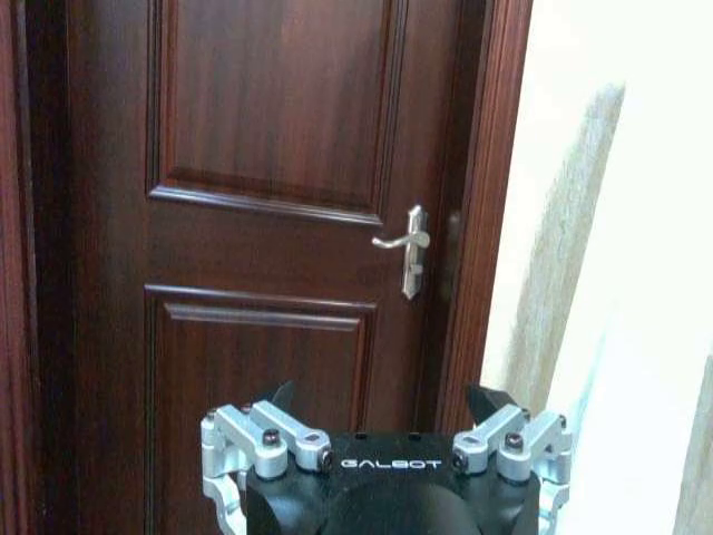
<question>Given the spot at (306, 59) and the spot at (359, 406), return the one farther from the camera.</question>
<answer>The spot at (359, 406).</answer>
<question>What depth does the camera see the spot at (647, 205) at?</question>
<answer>0.725 m.</answer>
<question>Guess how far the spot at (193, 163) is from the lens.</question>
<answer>0.624 m.</answer>
